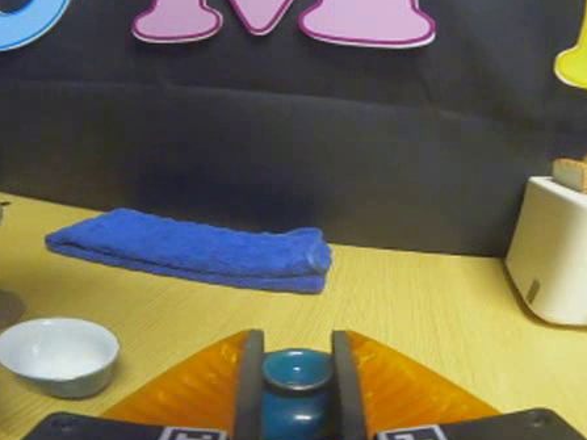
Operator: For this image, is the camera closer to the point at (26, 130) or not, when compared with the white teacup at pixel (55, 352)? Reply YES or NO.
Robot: NO
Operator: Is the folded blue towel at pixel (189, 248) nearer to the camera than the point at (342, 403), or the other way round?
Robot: the point at (342, 403)
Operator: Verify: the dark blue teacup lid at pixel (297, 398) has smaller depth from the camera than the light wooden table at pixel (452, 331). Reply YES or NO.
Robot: YES
